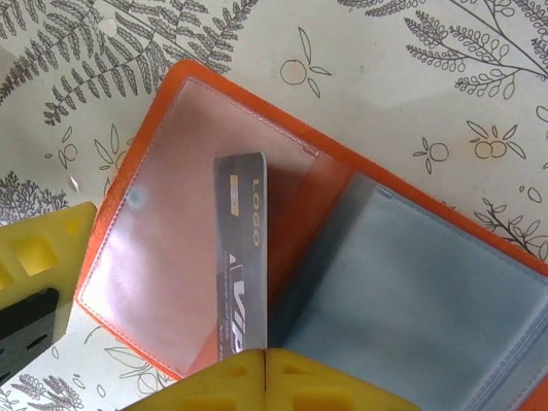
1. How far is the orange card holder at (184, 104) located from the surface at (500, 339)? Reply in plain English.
I get 120mm.
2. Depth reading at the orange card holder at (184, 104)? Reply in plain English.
Maybe 139mm.
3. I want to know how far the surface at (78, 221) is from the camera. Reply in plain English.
Roughly 112mm.
